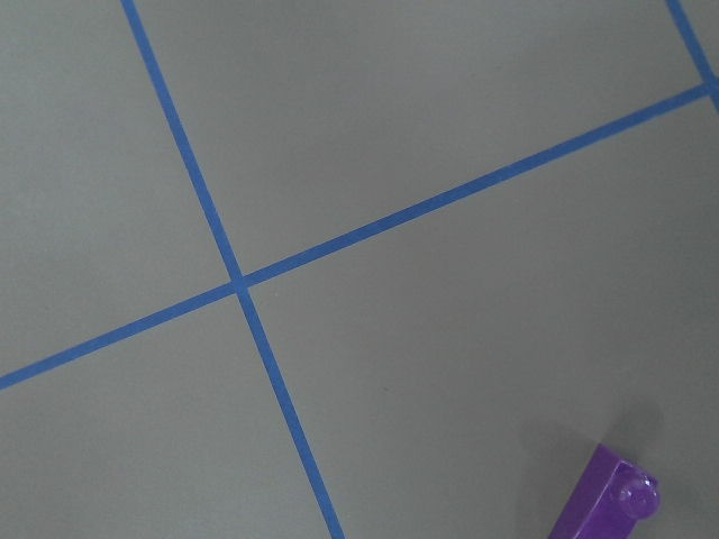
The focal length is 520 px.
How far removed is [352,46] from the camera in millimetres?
410

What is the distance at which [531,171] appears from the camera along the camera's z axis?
15.74 inches

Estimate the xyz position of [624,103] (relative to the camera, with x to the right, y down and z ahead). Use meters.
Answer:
(0.200, -0.128, 0.396)

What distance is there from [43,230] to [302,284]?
219 mm

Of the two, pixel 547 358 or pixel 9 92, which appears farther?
pixel 9 92

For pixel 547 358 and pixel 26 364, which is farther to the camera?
pixel 26 364

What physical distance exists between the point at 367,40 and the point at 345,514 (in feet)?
1.217

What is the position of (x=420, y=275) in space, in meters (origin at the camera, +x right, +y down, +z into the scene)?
(0.047, 0.002, 0.405)

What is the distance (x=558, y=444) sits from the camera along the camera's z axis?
39.6 centimetres

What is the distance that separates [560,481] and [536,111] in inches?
11.11

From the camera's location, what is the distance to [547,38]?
0.400 m

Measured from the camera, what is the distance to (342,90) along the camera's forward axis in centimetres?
41.0

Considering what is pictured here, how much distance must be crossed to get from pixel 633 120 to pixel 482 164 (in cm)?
11.7

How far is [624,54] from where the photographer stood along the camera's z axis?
396 mm

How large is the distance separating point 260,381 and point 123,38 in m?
0.298

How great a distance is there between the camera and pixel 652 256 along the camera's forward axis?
1.289ft

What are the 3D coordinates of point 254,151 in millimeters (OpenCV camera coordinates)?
(-84, -97, 415)

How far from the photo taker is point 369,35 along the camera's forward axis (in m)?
0.410

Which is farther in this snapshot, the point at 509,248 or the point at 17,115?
the point at 17,115

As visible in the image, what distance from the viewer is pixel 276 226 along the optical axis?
1.354 ft

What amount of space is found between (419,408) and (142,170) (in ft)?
0.953
